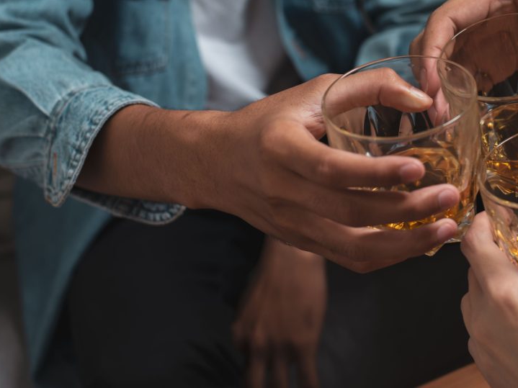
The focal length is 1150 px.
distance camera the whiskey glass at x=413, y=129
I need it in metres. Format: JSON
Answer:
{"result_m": 0.644}
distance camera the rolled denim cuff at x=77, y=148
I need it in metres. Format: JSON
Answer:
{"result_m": 0.778}
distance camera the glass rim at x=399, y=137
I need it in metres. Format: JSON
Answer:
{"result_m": 0.571}
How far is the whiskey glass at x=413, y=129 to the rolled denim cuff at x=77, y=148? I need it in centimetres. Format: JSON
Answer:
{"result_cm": 25.6}
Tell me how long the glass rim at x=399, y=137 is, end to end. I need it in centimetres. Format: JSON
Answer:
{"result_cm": 7.8}
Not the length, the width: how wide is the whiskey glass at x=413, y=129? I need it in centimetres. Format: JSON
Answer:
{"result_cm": 8.1}
